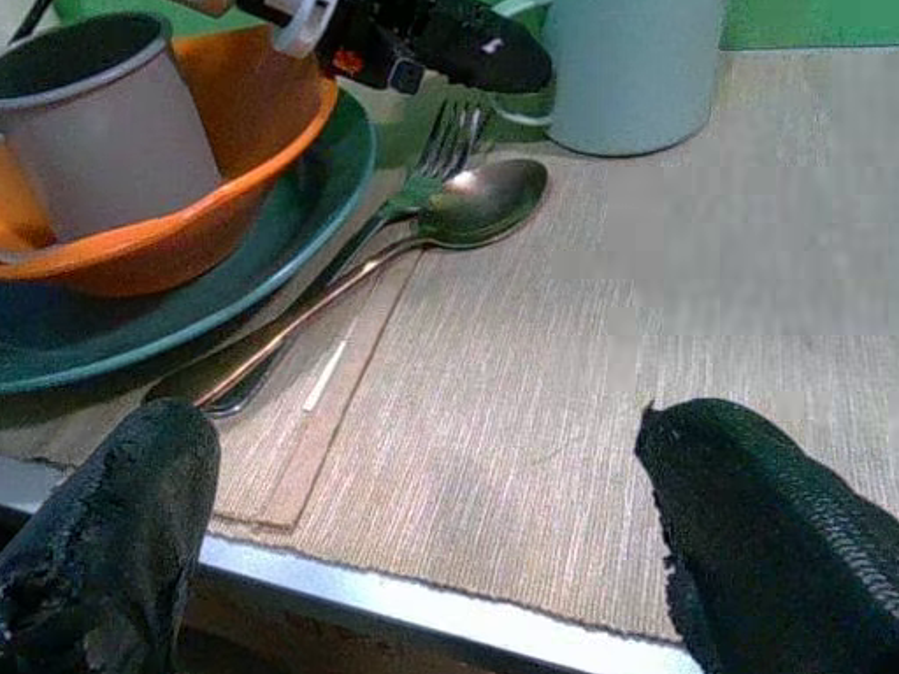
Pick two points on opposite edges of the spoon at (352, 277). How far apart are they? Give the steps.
True size ≈ 18.8 cm
Opposite edges: (147, 393), (545, 170)
Size in the image = sqrt((545 - 147)^2 + (393 - 170)^2) = 456 px
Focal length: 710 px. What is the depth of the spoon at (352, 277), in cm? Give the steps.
Distance from the camera = focal length * true size / size in the image = 710 * 18.8 / 456 = 29.3 cm
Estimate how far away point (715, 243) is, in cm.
26.4
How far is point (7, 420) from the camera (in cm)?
26.0
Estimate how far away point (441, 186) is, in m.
0.314
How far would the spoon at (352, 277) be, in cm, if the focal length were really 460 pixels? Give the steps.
Distance from the camera = focal length * true size / size in the image = 460 * 18.8 / 456 = 19.0 cm
